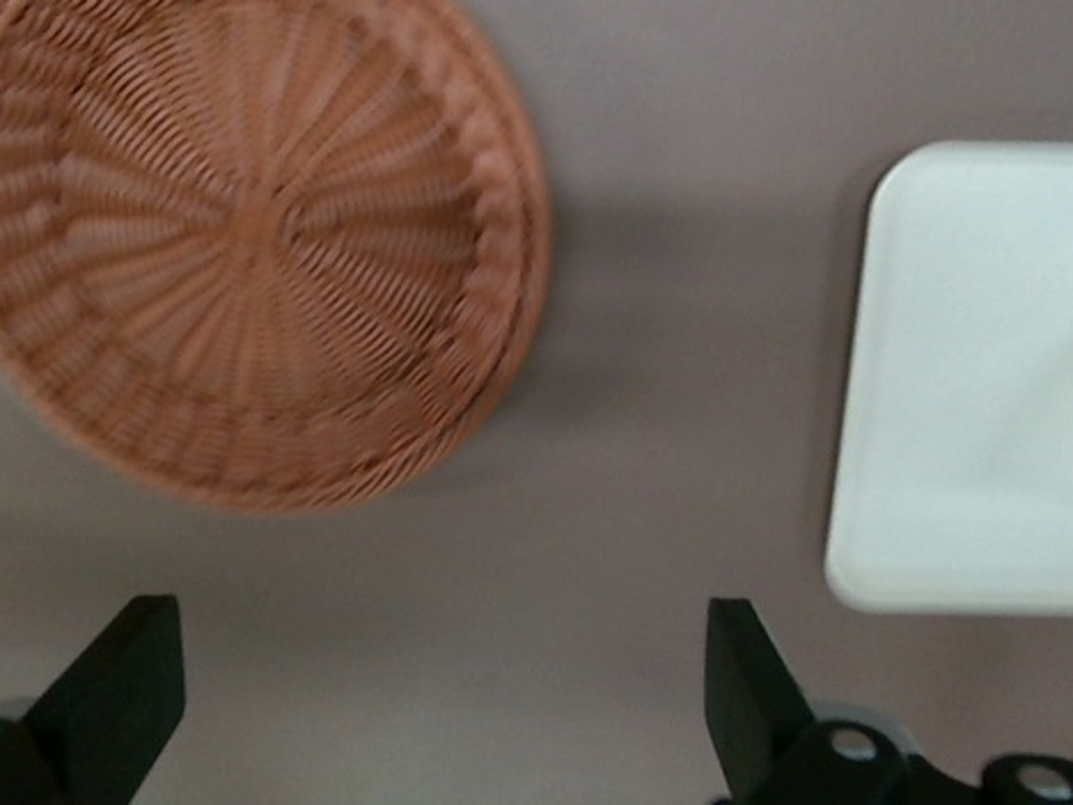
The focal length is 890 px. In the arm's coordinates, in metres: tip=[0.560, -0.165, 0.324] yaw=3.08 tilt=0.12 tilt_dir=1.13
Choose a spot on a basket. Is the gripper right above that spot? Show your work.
Basket: at (235, 200)
Spot straight below the gripper: (511, 283)
Offset right in the picture ≈ -0.142 m
Offset up in the picture ≈ 0.034 m
Picture right, in the arm's axes = (cos(yaw), sin(yaw)) = (cos(3.08), sin(3.08)) = (-0.998, 0.062)
Picture up, in the arm's axes = (-sin(yaw), cos(yaw)) = (-0.062, -0.998)
Move = offset right × picture right + offset up × picture up = -0.142 × (-0.998, 0.062) + 0.034 × (-0.062, -0.998) = (0.140, -0.043) m
Target = tip + move = (0.560, -0.165) + (0.140, -0.043) = (0.700, -0.208) m
Distance to move = √(0.140² + (-0.043)²) = 0.146 m
Lined up (within 0.02 m)? 0.146 ≥ 0.02, so no
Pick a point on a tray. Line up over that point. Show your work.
Tray: at (970, 404)
Spot straight below the gripper: (511, 283)
Offset right in the picture ≈ 0.249 m
Offset up in the picture ≈ -0.084 m
Picture right, in the arm's axes = (cos(yaw), sin(yaw)) = (cos(3.08), sin(3.08)) = (-0.998, 0.062)
Picture up, in the arm's axes = (-sin(yaw), cos(yaw)) = (-0.062, -0.998)
Move = offset right × picture right + offset up × picture up = 0.249 × (-0.998, 0.062) + (-0.084) × (-0.062, -0.998) = (-0.243, 0.099) m
Target = tip + move = (0.560, -0.165) + (-0.243, 0.099) = (0.317, -0.066) m
Distance to move = √((-0.243)² + 0.099²) = 0.262 m
Already lined up (within 0.02 m)? 0.262 ≥ 0.02, so no
